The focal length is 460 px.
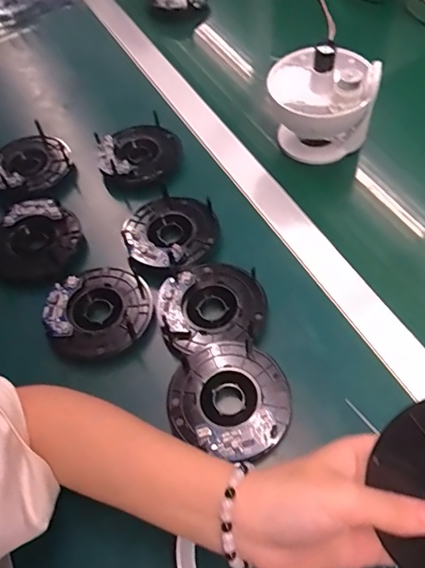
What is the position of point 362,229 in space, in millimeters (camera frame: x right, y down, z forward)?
(211, -75, 656)

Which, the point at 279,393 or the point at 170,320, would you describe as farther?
the point at 170,320

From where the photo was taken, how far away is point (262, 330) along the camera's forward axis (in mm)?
432

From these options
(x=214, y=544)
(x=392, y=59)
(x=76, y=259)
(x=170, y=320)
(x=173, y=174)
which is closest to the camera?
(x=214, y=544)

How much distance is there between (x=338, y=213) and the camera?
0.659 m

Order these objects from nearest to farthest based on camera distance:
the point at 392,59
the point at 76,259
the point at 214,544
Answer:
the point at 214,544
the point at 76,259
the point at 392,59

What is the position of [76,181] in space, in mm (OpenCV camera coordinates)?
(-168, -125, 589)

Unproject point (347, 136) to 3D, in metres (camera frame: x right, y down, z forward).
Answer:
(0.163, -0.176, 0.570)

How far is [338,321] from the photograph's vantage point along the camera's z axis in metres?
0.434

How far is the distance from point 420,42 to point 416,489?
829mm

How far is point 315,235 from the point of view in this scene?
2.204 ft

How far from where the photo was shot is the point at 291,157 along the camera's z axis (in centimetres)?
60.6

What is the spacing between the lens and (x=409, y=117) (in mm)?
898

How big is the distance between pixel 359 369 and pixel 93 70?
0.628 m

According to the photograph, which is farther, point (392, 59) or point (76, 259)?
point (392, 59)

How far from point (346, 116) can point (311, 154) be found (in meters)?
0.080

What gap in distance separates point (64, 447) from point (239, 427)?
133 millimetres

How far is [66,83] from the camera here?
0.719 metres

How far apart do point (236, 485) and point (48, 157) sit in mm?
489

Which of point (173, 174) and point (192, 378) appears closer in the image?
point (192, 378)

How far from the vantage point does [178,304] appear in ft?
1.444

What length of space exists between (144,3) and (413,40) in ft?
1.573

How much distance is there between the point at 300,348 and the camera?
0.433m
